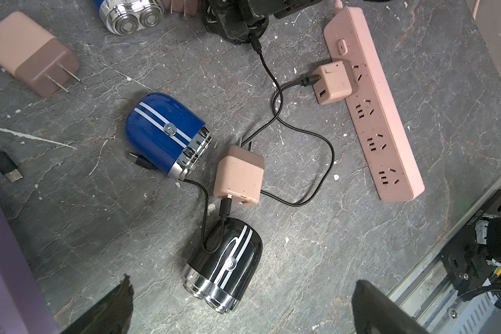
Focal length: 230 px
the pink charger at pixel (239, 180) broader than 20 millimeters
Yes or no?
yes
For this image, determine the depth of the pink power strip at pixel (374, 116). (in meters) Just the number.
0.271
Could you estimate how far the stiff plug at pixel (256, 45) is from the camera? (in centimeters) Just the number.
24.4
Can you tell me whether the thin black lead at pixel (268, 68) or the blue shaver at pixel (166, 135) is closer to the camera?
blue shaver
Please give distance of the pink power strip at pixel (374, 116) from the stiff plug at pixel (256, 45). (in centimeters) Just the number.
16.2
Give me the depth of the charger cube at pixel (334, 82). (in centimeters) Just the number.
26.6
